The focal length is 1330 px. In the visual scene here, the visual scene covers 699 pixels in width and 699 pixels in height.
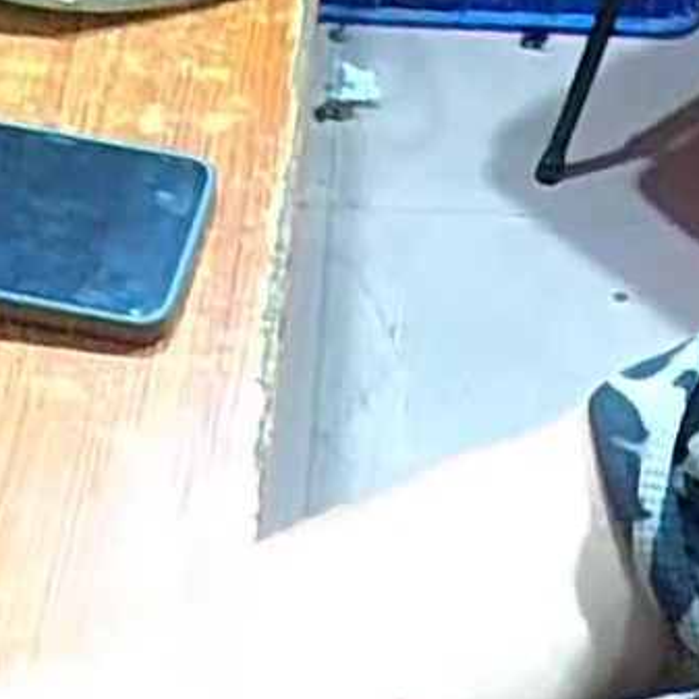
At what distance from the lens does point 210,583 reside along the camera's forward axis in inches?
13.72

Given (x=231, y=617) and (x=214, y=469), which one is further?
(x=214, y=469)

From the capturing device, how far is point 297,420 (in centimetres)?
115.8

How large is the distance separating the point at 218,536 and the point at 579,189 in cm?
109.9

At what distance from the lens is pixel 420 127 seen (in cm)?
151.4

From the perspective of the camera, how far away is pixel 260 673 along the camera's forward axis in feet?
1.01

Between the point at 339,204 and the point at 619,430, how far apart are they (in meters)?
1.02

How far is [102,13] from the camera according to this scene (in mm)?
515

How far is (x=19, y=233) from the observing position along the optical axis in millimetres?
422

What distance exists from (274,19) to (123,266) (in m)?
0.15

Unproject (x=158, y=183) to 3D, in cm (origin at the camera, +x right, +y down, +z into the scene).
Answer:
(-6.4, -5.5, 44.5)

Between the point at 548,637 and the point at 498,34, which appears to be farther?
the point at 498,34

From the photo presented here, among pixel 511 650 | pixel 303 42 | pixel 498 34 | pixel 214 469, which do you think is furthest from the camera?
pixel 498 34

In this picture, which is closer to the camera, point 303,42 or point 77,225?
point 77,225

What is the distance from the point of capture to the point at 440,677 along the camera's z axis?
1.047 feet

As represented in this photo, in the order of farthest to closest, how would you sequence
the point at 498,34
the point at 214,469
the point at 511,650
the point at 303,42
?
the point at 498,34 → the point at 303,42 → the point at 214,469 → the point at 511,650

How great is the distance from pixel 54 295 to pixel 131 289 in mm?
24

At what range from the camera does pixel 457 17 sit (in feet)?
5.16

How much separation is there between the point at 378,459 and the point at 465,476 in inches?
33.18

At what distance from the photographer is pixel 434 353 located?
127.3cm

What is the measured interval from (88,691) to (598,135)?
4.805 ft

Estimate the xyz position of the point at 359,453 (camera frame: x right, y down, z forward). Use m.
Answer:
(0.009, 0.092, 1.181)

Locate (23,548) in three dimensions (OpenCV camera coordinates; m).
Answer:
(-0.091, 0.056, 0.366)
